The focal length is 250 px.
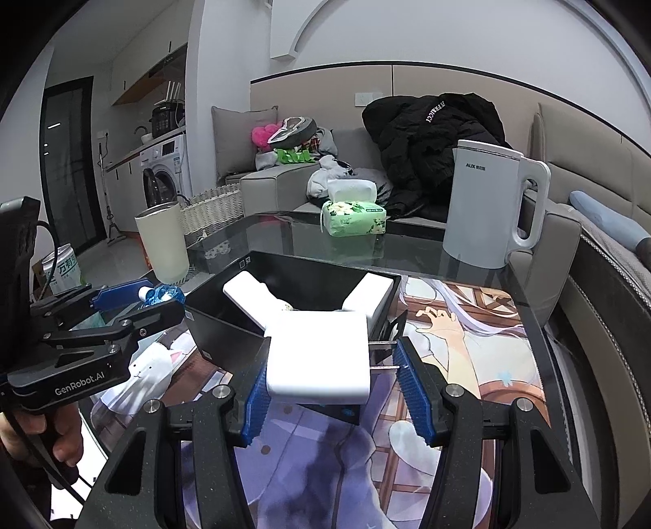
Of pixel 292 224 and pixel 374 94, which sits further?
pixel 374 94

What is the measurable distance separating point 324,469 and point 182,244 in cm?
39.4

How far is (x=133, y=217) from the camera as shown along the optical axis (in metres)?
1.785

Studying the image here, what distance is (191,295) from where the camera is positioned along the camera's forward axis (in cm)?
20.7

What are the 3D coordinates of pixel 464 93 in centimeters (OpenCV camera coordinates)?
(73.6, -108.8, 99.0)

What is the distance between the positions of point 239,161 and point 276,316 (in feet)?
5.078

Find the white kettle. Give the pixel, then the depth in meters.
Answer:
(485, 207), 0.361 meters

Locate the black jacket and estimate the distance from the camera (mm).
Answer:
(435, 134), 794 mm

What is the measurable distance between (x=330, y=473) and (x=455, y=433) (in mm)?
132

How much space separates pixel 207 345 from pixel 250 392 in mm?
159

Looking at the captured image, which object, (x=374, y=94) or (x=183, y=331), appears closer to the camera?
(x=183, y=331)

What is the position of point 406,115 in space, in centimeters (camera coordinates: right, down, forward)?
(32.1, -77.3, 93.7)

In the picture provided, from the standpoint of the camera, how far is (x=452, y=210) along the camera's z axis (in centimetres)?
43.2

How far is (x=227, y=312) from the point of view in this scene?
0.255m

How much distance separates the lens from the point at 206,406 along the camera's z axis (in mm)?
66

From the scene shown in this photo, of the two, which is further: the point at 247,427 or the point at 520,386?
the point at 520,386

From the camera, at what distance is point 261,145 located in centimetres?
124.4

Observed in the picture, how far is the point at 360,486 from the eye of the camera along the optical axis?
0.130 m

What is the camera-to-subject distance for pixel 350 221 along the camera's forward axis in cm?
49.0
